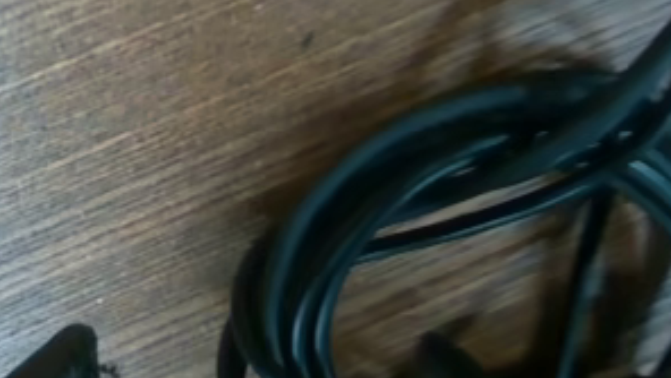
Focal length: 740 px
Where along the depth axis is point <363, 209>, counting from the camera? Measure in cm.
12.2 centimeters
Tell me how far into the scene point <69, 26> sits, measured from the camera. Measure in cm.
11.2 centimeters
How far from the camera would you say point <211, 356> is? Measure in cm.
13.8 centimeters
From where this photo was taken, how far away is point <293, 71>? Measure in cm.
12.3 centimeters
depth of point <293, 247>
Measure in cm.
12.2 centimeters
